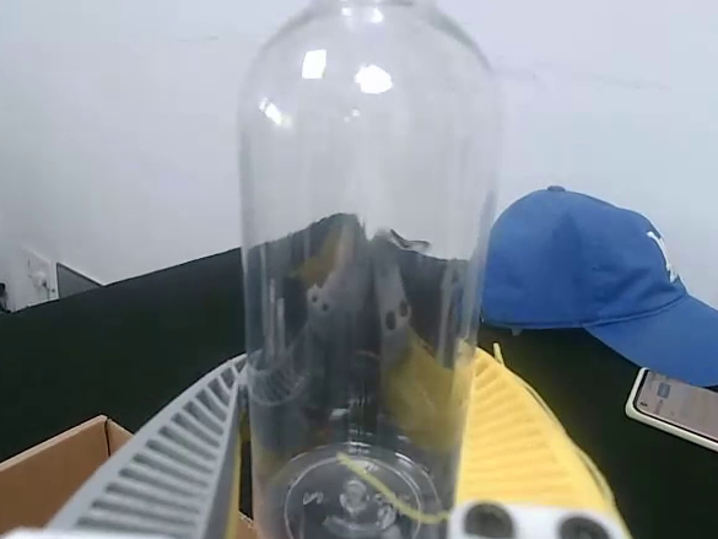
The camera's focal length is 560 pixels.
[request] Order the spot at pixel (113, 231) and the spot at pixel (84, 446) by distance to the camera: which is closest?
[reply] The nearer one is the spot at pixel (84, 446).
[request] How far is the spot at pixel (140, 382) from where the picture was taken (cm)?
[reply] Around 43.3 cm.
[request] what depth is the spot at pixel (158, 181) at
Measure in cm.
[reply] About 98.6 cm.
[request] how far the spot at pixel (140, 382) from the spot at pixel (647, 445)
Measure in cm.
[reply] Roughly 37.8 cm.
